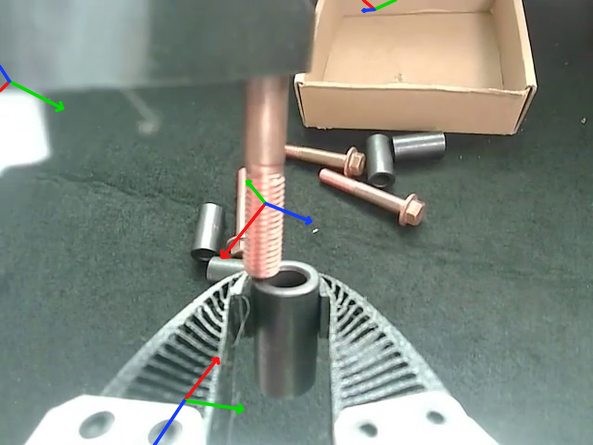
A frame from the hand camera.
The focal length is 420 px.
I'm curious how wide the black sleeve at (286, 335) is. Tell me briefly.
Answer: It's about 0.8 inches across.
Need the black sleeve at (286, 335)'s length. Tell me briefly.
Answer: It's 1.7 inches long.
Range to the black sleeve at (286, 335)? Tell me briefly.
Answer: Depth: 4.7 inches.
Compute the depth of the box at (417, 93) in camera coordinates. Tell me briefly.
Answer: 10.9 inches.
